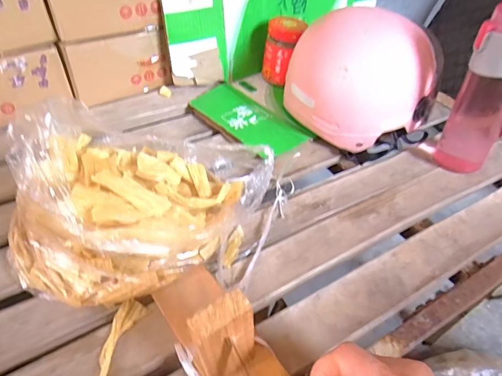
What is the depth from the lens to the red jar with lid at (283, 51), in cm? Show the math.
Opposite edges: (291, 17), (266, 81)
Physical size across the view ≈ 12.4 cm
Size in pixels = sqrt((291 - 266)^2 + (81 - 17)^2) = 69 px
Focal length ≈ 370 px
Distance = focal length * physical size / size in pixels = 370 * 12.4 / 69 = 66.5 cm
